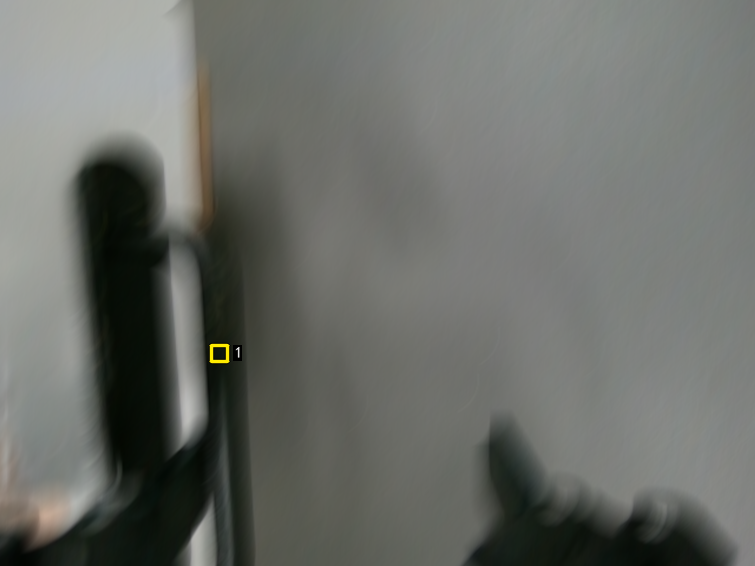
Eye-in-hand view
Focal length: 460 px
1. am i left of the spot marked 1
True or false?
False
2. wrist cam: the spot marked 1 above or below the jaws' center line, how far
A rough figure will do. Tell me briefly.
A correction of 5 cm up.
